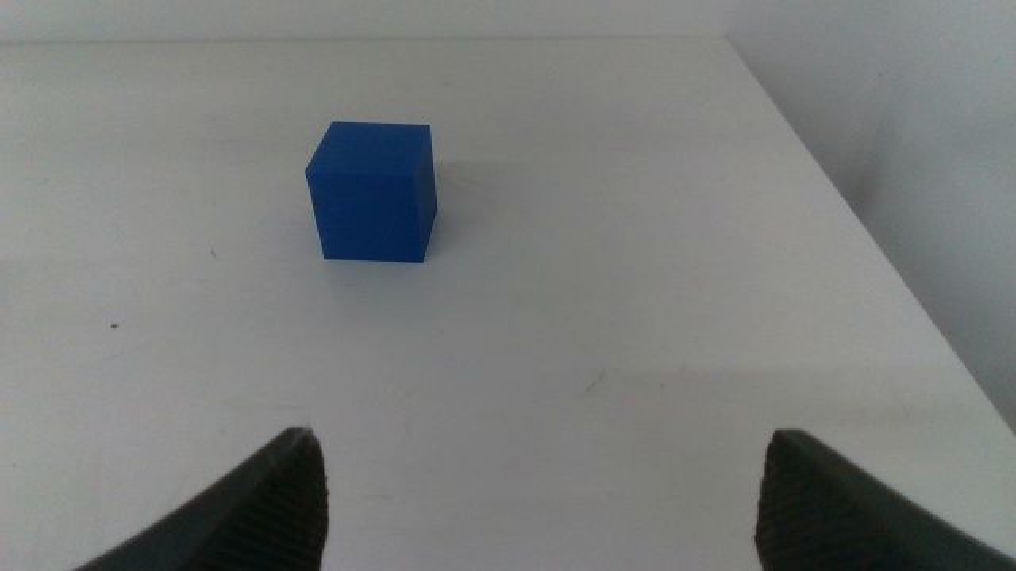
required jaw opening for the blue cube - 6.5cm
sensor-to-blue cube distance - 34.0cm
